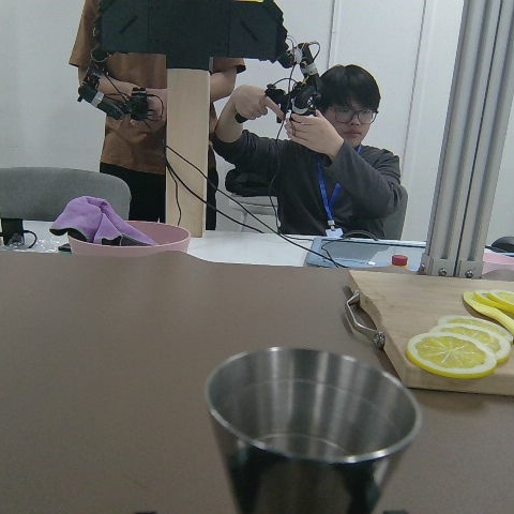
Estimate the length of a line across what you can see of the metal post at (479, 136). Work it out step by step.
Actual span ≈ 6.7 cm
Endpoints: (445, 131), (504, 141)
Apparent span = √((504 − 445)² + (141 − 131)²) = 60 px
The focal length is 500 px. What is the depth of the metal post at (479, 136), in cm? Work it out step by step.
Distance from the camera = focal length × actual span / apparent span = 500 × 6.7 / 60 = 55.8 cm
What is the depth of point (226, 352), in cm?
39.5
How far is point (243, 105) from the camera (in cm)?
135.9
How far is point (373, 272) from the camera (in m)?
0.569
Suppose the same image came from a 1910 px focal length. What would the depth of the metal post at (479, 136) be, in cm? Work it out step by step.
Distance from the camera = focal length × actual span / apparent span = 1910 × 6.7 / 60 = 213.3 cm
